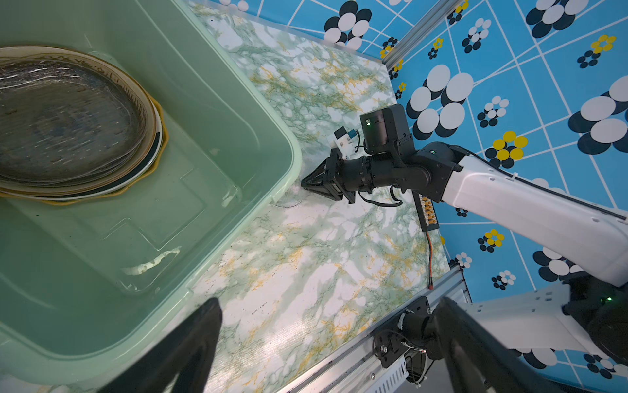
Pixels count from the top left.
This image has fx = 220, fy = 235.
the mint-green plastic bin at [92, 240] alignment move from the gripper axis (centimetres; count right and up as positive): (-30.4, -10.3)
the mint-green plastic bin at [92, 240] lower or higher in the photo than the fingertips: higher
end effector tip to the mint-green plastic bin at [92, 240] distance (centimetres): 36.0
